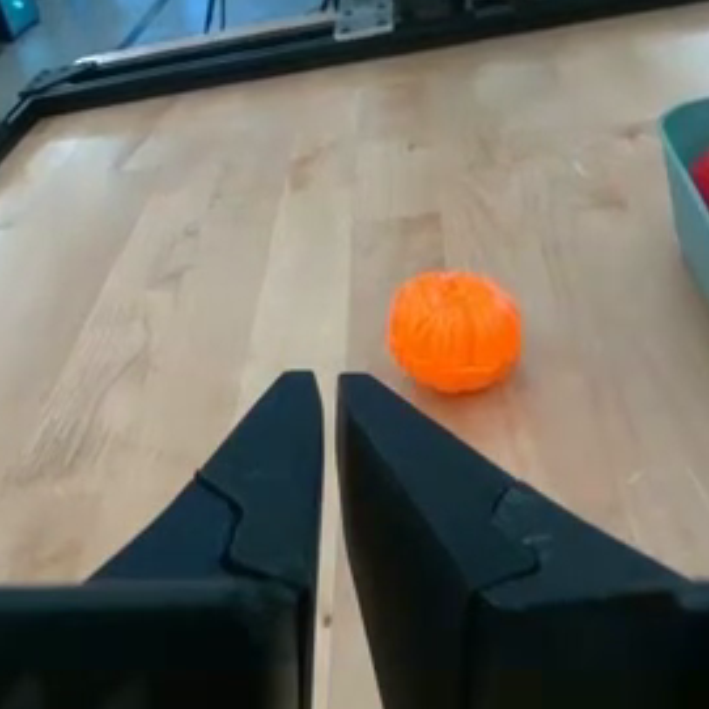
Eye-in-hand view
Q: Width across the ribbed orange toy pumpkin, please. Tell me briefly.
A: Approximately 5.0 cm.
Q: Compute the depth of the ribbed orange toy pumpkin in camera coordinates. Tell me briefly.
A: The ribbed orange toy pumpkin sits about 32.4 cm away.
